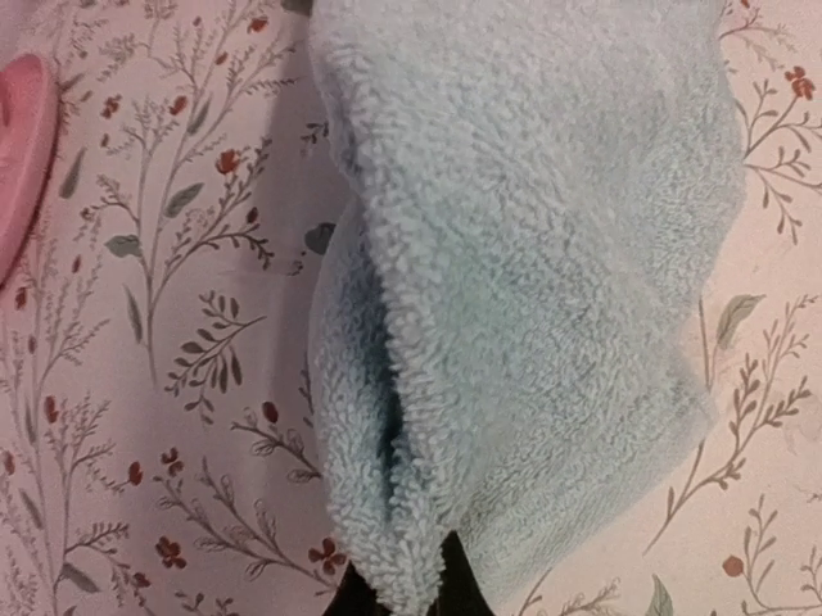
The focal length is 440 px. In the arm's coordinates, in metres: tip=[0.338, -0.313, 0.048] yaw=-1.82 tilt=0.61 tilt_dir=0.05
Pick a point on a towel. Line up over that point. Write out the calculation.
Towel: at (549, 308)
Going straight down, the gripper lands at: (435, 476)
Offset right in the picture ≈ 0.035 m
Offset up in the picture ≈ 0.052 m
Picture right, in the arm's axes = (cos(yaw), sin(yaw)) = (cos(-1.82), sin(-1.82)) = (-0.247, -0.969)
Picture up, in the arm's axes = (-sin(yaw), cos(yaw)) = (0.969, -0.247)
Move = offset right · picture right + offset up · picture up = 0.035 · (-0.247, -0.969) + 0.052 · (0.969, -0.247) = (0.042, -0.047) m
Target = tip + move = (0.338, -0.313) + (0.042, -0.047) = (0.380, -0.360) m
Length of the move = √(0.042² + (-0.047)²) = 0.063 m
Lined up already (within 0.02 m)? 0.063 ≥ 0.02, so no
